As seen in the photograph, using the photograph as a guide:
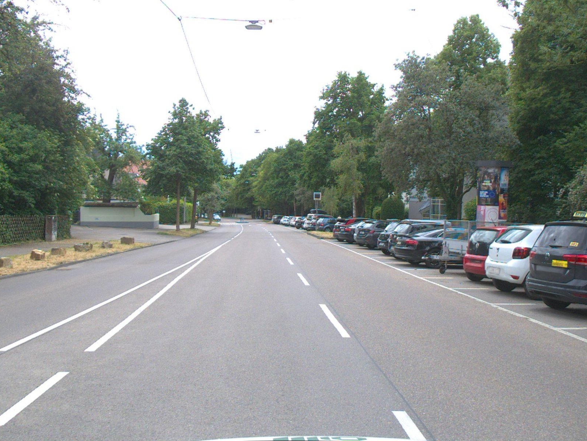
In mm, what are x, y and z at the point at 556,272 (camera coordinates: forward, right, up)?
(10387, 4594, -864)

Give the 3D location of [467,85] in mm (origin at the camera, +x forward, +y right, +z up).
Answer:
(31050, 9132, 6749)

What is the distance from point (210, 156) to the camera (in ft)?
145

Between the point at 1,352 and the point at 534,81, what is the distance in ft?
104

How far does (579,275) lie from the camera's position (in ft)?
32.3

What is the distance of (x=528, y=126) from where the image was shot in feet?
109

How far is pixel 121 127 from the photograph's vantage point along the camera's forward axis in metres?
54.3

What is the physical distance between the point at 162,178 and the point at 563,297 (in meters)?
37.0

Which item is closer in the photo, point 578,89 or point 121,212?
point 578,89

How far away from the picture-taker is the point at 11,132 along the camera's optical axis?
2413 cm

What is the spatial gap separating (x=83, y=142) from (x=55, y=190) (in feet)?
8.71

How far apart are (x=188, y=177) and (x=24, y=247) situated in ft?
78.6

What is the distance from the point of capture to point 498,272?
13.1m

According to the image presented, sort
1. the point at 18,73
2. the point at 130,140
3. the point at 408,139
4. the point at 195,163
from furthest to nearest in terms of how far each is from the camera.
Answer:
the point at 130,140, the point at 195,163, the point at 408,139, the point at 18,73

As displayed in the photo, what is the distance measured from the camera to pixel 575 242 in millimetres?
9779

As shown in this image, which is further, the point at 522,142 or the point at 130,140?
the point at 130,140

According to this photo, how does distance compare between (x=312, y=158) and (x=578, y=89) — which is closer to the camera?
(x=578, y=89)

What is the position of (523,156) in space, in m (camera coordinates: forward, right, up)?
(36.24, 14.02, 3.71)

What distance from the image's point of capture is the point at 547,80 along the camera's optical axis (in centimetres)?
3220

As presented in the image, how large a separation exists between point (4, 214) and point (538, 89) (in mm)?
26836

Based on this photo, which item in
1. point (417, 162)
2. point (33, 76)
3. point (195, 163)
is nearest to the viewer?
point (33, 76)

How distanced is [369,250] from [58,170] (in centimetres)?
1549

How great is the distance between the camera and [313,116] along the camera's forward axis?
197 ft
